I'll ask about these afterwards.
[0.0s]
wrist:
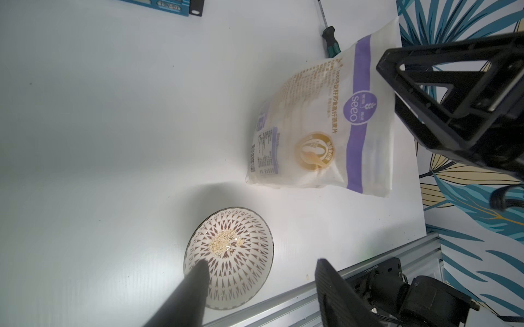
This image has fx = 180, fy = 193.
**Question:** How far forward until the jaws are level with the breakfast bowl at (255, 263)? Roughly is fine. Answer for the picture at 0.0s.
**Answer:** 11 cm

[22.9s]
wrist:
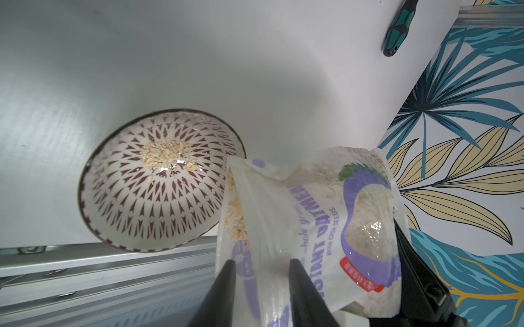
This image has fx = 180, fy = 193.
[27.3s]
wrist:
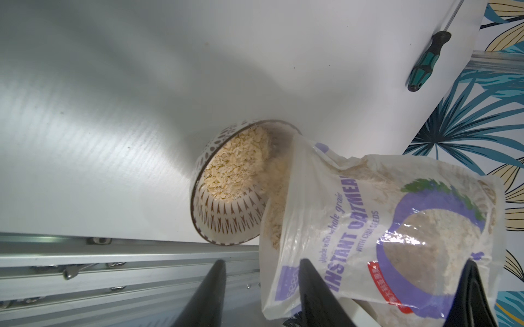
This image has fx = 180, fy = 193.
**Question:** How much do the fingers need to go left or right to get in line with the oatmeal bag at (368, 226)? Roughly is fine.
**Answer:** 7 cm to the right

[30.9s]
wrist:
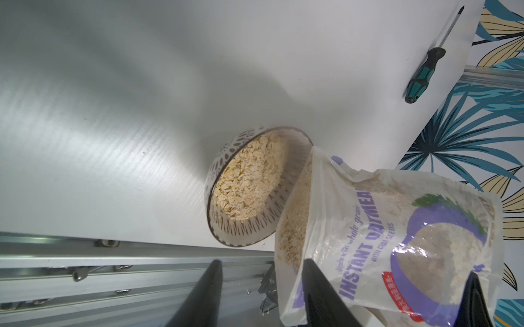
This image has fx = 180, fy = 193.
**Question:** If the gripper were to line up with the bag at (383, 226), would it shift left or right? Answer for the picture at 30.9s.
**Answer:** Right

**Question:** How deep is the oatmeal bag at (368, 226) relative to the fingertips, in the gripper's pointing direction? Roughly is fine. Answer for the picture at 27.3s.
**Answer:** 3 cm

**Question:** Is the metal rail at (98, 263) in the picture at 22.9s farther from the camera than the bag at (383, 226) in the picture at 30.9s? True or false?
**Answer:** True

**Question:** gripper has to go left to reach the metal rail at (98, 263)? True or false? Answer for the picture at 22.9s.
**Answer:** True

